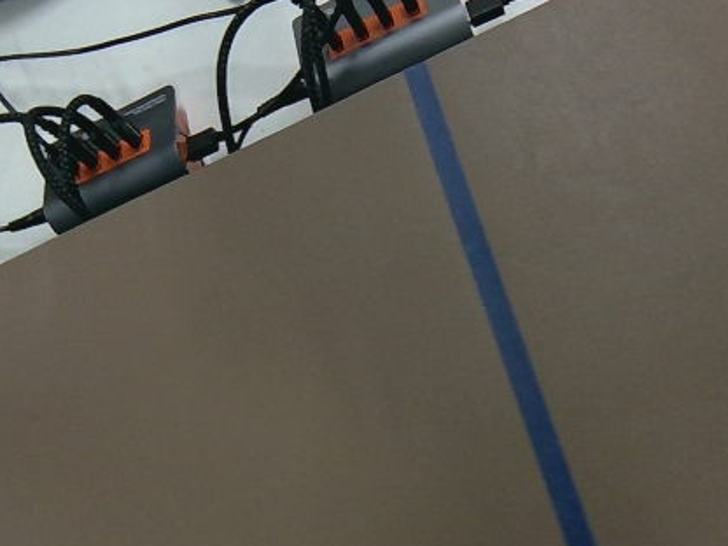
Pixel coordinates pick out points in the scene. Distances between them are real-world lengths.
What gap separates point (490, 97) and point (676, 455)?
15.7cm

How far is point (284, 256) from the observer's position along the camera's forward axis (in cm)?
34.8

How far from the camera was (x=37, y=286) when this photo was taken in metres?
0.386

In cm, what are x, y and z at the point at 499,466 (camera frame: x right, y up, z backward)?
(5.1, -7.3, -30.0)

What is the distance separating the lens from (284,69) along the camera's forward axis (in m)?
0.491

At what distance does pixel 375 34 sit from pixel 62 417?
250 mm

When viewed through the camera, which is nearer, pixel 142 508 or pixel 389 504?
pixel 389 504

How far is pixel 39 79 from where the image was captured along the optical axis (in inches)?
21.73

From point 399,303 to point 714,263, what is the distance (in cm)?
11.9

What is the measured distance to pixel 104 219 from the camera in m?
0.382

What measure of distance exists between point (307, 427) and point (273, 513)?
37 millimetres

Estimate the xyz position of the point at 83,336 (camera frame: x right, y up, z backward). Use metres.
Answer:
(-0.129, -0.029, -0.372)

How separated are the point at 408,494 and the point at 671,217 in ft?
0.472

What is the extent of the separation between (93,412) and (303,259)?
0.118 metres

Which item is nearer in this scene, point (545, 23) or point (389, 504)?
point (389, 504)

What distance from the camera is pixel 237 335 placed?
347 millimetres

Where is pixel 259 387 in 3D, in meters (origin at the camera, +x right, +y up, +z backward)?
(-0.044, -0.048, -0.339)

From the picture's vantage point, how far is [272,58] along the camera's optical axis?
49.5cm

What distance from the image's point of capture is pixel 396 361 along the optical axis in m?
0.322

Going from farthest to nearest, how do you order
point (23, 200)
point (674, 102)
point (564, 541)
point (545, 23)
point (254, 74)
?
point (23, 200)
point (254, 74)
point (545, 23)
point (674, 102)
point (564, 541)

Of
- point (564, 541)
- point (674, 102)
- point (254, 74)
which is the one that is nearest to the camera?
point (564, 541)

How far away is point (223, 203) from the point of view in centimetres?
36.3

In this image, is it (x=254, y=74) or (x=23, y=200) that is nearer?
(x=254, y=74)
